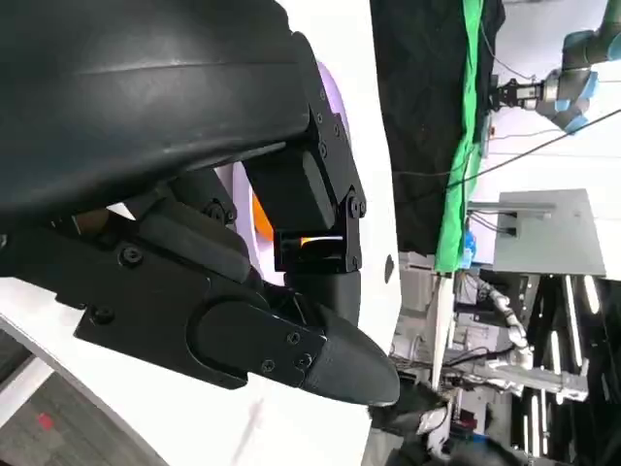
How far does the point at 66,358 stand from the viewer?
0.169 metres

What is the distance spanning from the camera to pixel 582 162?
4.634 feet

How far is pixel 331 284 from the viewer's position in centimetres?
11.2
